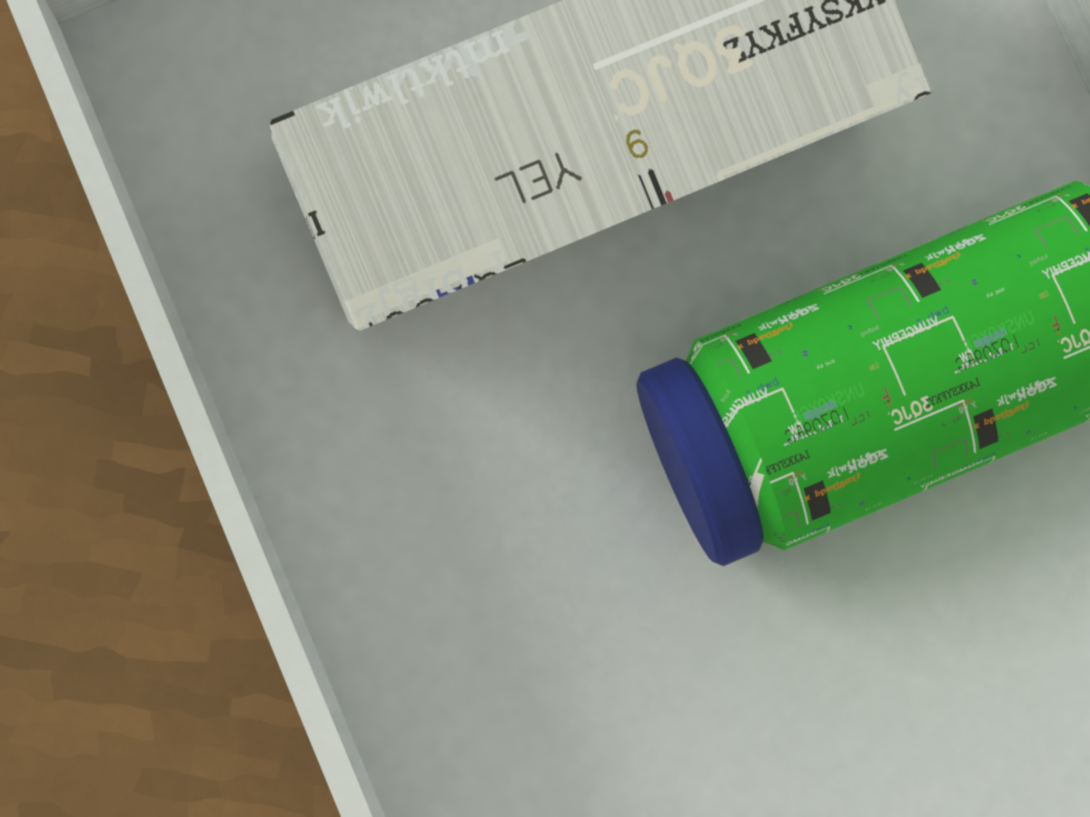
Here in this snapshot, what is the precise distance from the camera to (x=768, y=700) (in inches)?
31.38

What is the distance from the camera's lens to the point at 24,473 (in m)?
0.810

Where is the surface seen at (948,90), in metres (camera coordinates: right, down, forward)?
(0.125, -0.098, 0.828)

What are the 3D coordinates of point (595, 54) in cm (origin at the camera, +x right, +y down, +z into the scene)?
(1.4, -9.6, 72.9)

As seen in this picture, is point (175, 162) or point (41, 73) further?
point (175, 162)

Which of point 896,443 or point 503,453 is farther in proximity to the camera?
point 503,453

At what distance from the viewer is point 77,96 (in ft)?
2.499

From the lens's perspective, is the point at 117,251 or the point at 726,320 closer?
the point at 117,251

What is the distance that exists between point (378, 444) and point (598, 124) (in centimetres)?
13.5

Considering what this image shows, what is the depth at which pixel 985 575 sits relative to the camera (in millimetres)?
803

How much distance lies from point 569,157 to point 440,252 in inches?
1.72

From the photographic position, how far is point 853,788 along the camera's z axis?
0.793 metres

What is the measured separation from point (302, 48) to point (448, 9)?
0.047 meters

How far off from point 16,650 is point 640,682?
18.7cm

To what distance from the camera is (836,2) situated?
735 millimetres

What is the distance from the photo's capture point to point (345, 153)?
724mm

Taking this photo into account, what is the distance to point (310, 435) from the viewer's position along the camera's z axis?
810 millimetres
